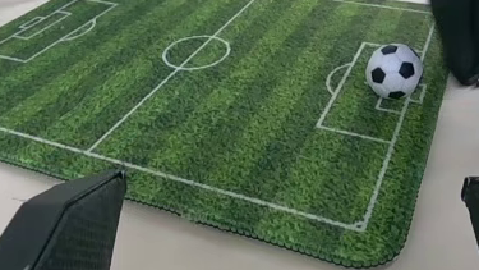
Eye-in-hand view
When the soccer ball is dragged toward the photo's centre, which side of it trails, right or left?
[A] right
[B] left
A
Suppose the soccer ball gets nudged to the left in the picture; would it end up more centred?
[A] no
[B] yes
B
